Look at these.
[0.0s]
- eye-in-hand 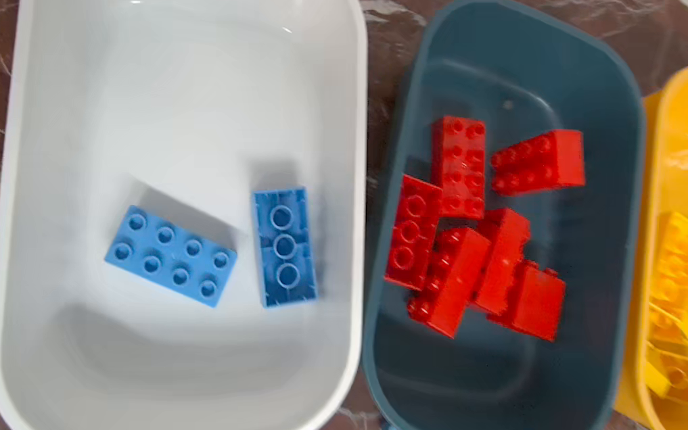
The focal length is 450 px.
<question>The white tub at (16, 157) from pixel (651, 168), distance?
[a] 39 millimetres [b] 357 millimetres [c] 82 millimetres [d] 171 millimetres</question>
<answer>b</answer>
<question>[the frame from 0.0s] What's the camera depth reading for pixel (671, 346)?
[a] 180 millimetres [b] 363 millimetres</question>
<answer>b</answer>
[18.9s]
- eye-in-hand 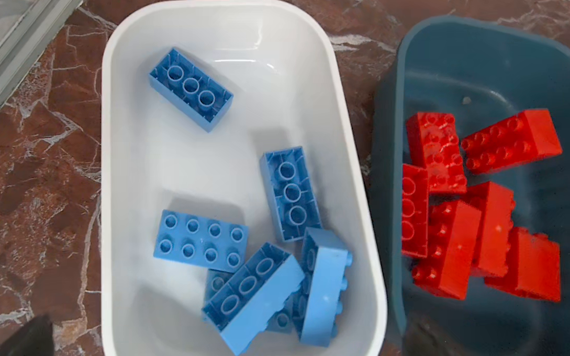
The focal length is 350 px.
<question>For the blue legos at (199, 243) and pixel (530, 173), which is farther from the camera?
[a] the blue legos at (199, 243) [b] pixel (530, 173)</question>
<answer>b</answer>
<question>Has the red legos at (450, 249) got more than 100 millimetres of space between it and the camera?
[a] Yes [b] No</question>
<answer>a</answer>
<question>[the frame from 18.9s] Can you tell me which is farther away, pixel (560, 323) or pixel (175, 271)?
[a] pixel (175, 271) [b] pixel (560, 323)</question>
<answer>b</answer>
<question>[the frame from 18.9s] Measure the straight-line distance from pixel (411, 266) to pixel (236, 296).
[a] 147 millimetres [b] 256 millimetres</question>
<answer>a</answer>
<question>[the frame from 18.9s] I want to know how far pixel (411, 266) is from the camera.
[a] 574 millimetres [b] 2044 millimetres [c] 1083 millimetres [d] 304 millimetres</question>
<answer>d</answer>
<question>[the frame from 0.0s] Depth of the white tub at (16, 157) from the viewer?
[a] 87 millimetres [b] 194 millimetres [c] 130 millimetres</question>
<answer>b</answer>
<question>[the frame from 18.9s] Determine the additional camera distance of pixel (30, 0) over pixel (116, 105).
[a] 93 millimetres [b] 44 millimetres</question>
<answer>a</answer>
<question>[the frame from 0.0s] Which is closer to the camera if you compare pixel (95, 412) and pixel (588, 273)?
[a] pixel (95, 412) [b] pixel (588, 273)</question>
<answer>a</answer>
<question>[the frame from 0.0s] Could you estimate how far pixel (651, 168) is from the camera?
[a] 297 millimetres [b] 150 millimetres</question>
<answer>a</answer>
